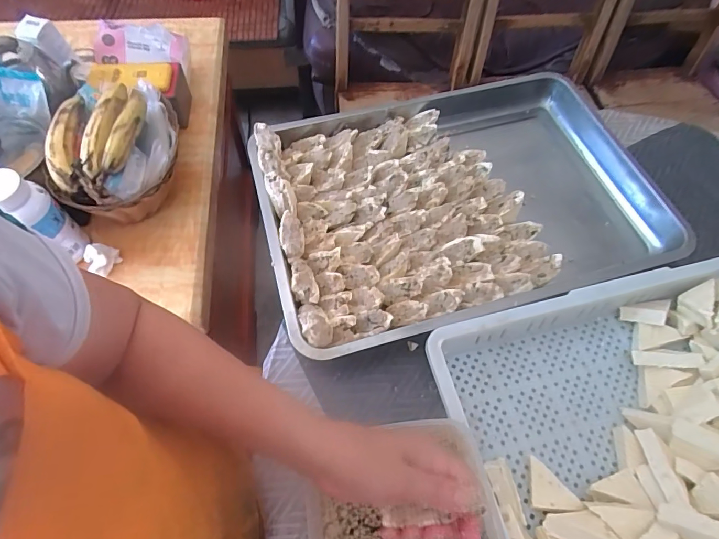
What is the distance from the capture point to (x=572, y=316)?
1.616 ft

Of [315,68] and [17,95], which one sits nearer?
[17,95]

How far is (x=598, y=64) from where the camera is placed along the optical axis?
1246 millimetres

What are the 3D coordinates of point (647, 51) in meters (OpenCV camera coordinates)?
(0.959, -0.725, 1.367)

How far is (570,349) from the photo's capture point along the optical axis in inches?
18.69

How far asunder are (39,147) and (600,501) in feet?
3.081

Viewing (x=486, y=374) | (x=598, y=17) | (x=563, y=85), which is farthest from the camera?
(x=598, y=17)

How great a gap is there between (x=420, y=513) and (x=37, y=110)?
34.24 inches

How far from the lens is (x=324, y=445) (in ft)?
0.957

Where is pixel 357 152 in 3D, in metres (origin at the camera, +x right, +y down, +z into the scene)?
(-0.003, -0.170, 0.597)

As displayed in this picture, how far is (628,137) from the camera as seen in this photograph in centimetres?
64.9

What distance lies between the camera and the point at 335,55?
3.851 feet

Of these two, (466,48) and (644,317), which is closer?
(644,317)

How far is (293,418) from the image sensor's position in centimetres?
31.0

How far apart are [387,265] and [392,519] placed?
27.5 centimetres

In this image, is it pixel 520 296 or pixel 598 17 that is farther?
pixel 598 17

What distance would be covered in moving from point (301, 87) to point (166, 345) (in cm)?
137.3

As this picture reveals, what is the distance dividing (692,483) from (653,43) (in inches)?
60.34

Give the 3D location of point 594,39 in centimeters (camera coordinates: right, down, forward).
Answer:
(68.3, -67.1, 119.8)

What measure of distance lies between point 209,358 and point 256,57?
4.536 feet

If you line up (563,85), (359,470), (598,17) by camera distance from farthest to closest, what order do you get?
(598,17)
(563,85)
(359,470)

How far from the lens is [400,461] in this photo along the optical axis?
281 mm

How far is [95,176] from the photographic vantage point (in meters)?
0.624
